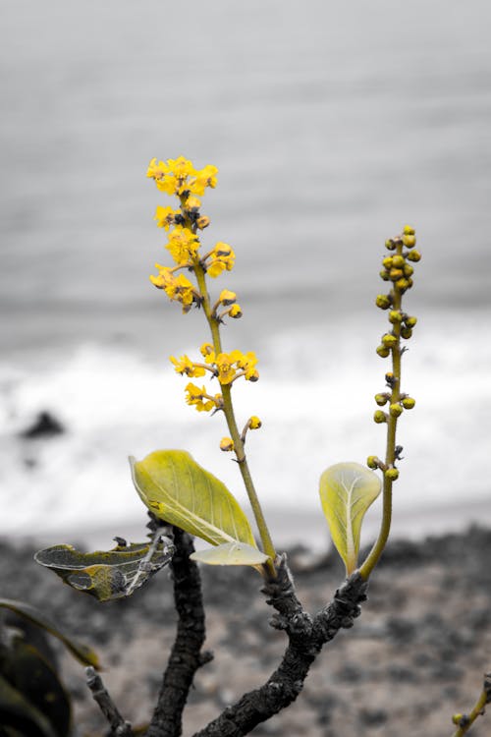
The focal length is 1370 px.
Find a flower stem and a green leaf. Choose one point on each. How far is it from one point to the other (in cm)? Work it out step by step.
Flower stem: at (389, 446), depth: about 58.1 cm
Green leaf: at (106, 567), depth: about 61.5 cm
Offset in the image plane: about 13.5 cm
Depth offset = 61.5 - 58.1 = 3.4 cm
Total distance = sqrt(offset in the image plane^2 + depth offset^2) = sqrt(13.5^2 + 3.4^2) = 13.9 cm
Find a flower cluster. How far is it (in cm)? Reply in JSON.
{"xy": [196, 292], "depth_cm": 60.8}
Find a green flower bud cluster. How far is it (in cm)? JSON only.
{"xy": [392, 341], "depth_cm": 57.2}
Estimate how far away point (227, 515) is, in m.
0.630
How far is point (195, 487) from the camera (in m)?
0.633
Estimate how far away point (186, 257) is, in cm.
59.9
